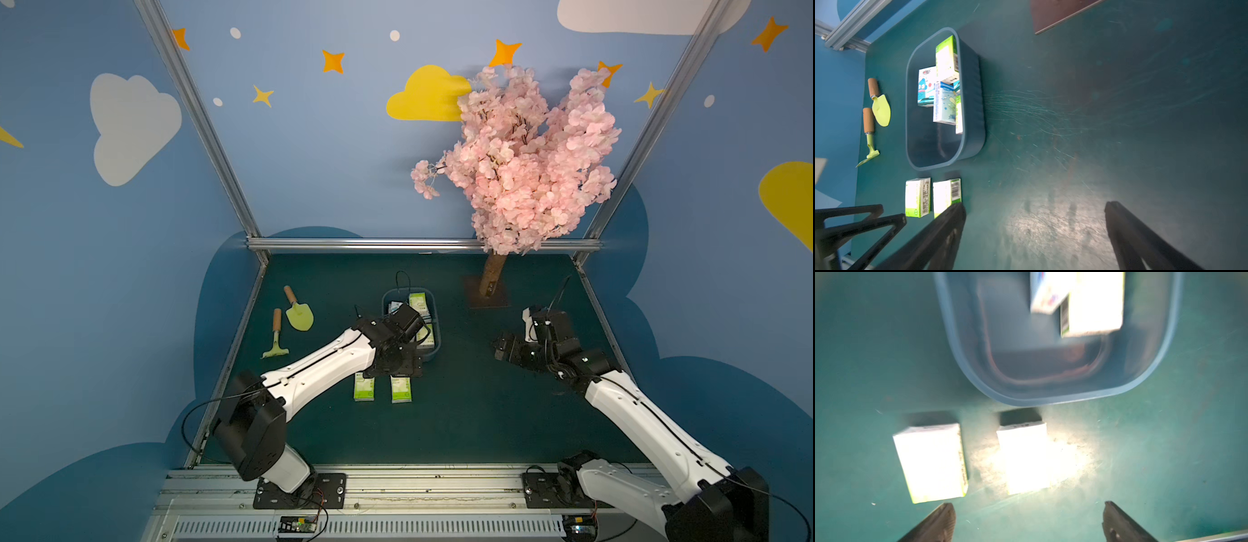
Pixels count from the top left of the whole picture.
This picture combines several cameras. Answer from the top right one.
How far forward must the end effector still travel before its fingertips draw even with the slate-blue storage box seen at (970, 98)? About 20.1 centimetres along the axis.
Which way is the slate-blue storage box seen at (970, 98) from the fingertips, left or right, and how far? I'd say 11.1 centimetres to the left.
